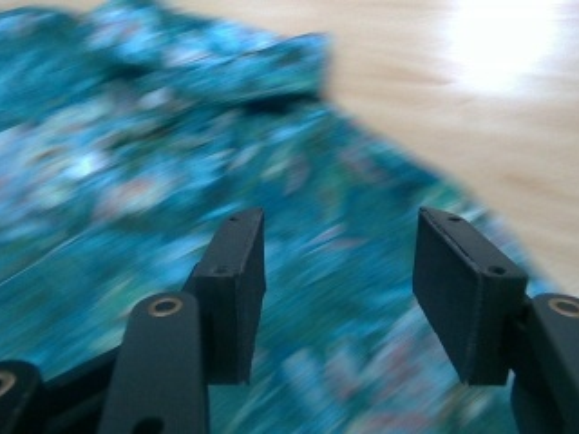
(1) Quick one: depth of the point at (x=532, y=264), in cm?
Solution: 15.4 cm
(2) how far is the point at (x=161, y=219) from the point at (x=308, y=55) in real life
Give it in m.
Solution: 0.127 m
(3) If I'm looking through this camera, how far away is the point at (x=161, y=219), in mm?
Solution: 189 mm
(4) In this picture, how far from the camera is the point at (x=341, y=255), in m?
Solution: 0.165 m
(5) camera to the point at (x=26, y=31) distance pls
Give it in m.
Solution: 0.280 m
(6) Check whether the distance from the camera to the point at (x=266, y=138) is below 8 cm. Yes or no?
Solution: No
